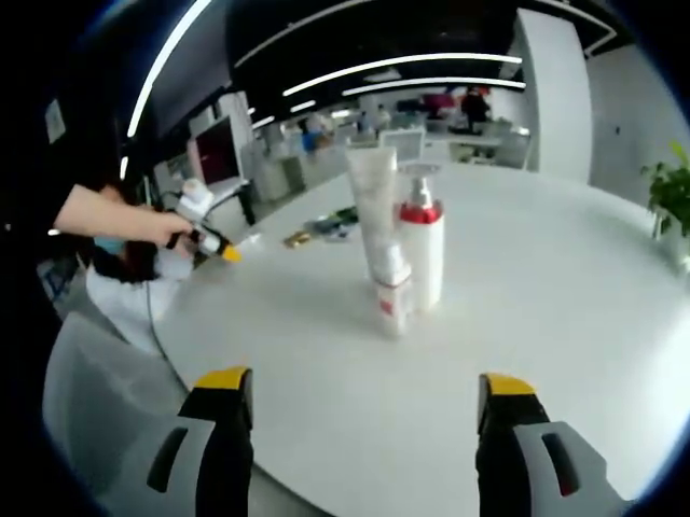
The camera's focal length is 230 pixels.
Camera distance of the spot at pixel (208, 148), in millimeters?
approx. 597 millimeters
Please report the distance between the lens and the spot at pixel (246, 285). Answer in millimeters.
approx. 382 millimeters
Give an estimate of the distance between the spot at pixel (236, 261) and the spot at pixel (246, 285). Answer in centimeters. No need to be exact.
approx. 13 centimeters
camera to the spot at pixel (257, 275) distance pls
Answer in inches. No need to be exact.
approx. 16 inches
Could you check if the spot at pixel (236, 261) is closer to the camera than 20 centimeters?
no
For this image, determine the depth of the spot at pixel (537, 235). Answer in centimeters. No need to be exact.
approx. 35 centimeters
